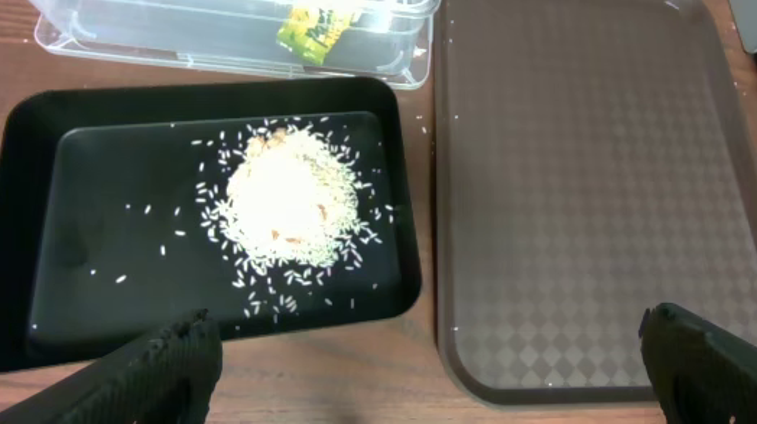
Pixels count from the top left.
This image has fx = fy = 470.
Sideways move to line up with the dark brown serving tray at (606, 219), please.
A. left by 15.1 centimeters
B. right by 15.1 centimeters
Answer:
B.
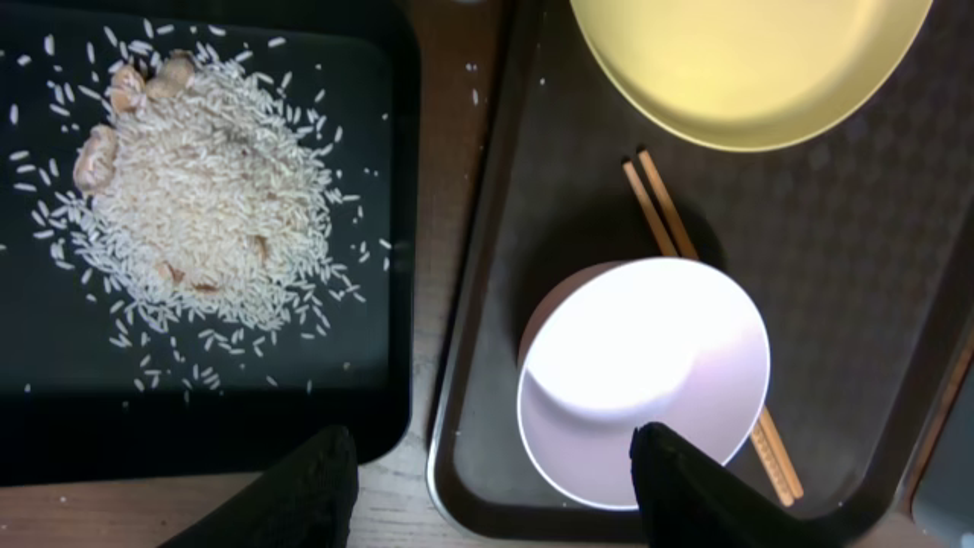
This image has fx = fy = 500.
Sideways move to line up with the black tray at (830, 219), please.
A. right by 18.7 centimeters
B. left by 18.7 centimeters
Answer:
A.
